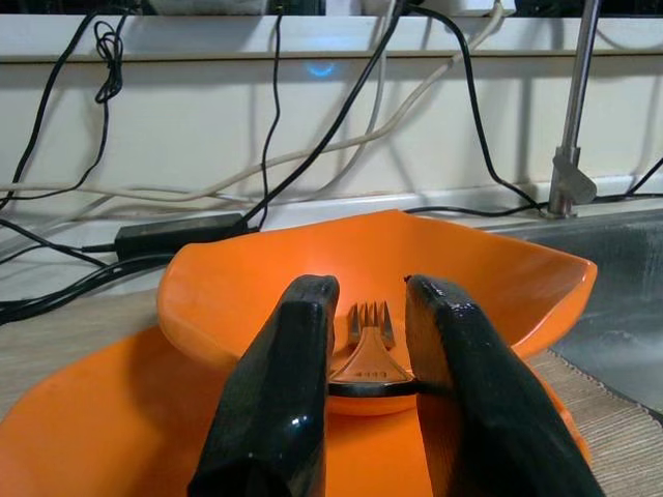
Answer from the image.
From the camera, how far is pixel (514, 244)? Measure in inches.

That's 9.5 inches.

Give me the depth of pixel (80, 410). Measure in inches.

Looks like 7.9 inches.

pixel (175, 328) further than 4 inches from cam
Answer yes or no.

Yes.

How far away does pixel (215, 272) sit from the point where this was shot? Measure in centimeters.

Pixel (215, 272) sits about 24.7 centimeters away.

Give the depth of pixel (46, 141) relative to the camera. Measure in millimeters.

Around 437 millimeters.

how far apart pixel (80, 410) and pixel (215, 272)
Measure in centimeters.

It comes to 9.5 centimeters.

